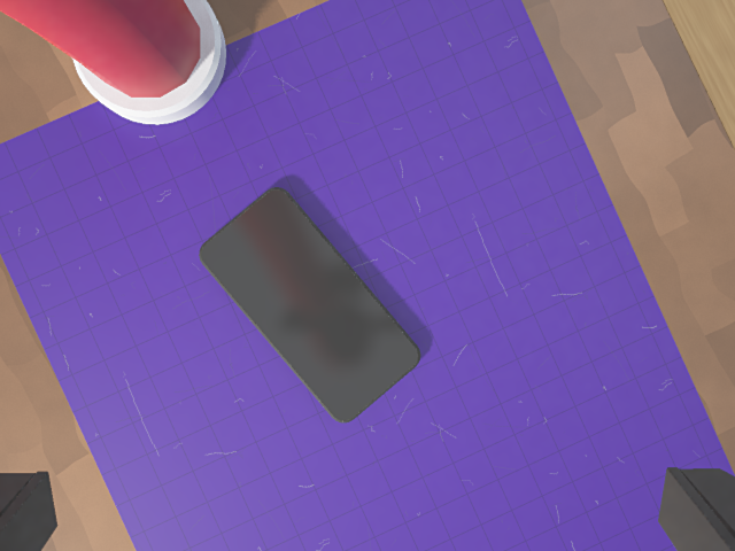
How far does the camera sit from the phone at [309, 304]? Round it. approx. 40 centimetres
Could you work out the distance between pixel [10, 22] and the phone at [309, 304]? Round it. approx. 26 centimetres
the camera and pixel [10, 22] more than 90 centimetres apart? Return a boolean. false
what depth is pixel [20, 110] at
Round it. approx. 40 centimetres
